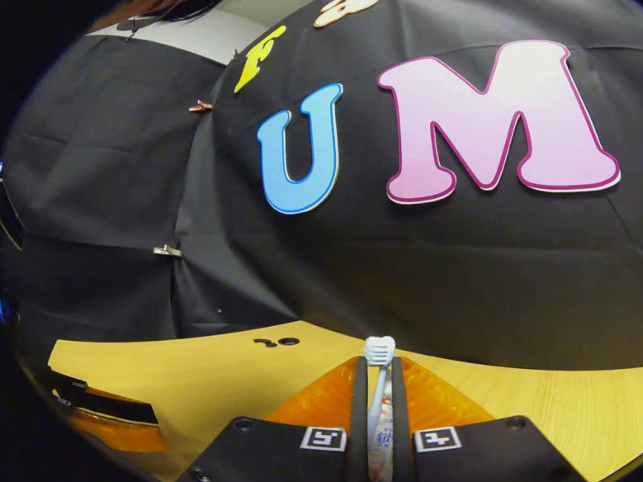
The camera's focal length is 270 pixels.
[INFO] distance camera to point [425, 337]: 445 millimetres.
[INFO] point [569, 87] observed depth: 175 millimetres.
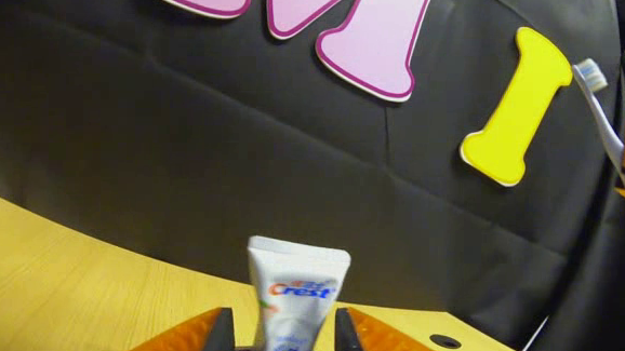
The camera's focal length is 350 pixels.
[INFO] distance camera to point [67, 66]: 307 millimetres.
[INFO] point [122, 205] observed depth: 388 millimetres.
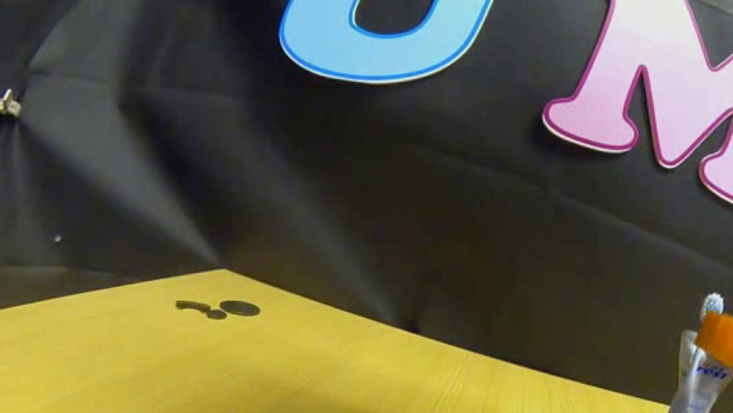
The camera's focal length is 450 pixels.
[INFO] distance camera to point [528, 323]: 546 millimetres.
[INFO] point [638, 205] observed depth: 471 millimetres.
